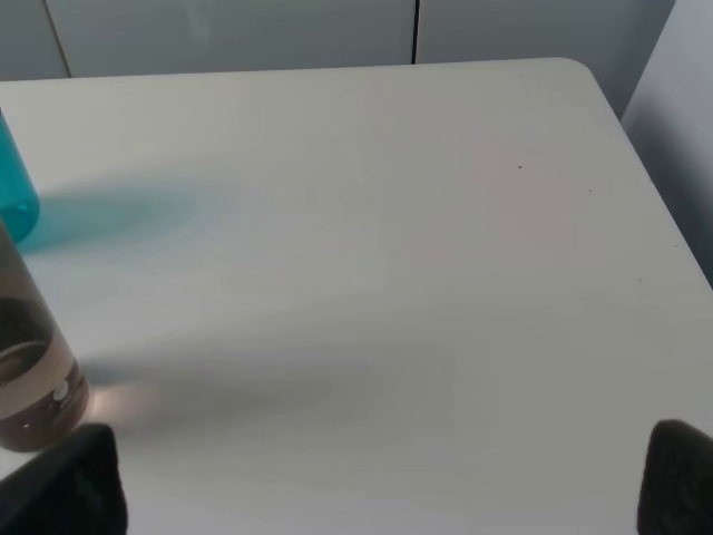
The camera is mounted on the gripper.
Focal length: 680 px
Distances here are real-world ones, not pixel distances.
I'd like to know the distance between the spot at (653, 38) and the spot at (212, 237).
It's about 566 mm.
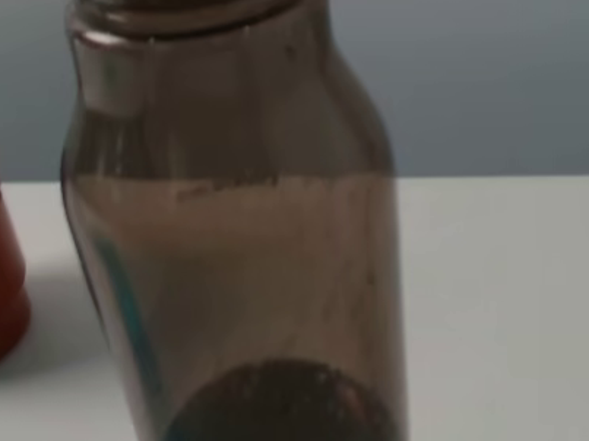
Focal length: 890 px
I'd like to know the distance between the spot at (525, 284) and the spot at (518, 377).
It's about 53 mm.
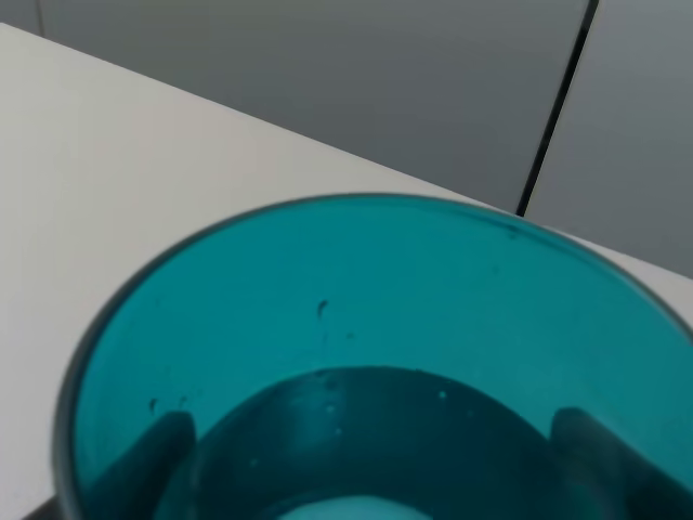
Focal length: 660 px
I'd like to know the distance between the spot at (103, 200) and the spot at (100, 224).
It's about 15 mm.
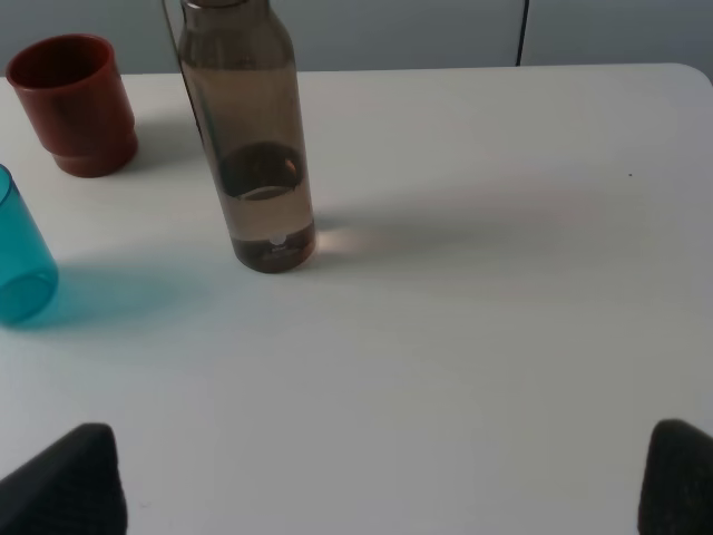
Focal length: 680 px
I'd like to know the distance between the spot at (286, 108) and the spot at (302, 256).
It's about 122 mm.
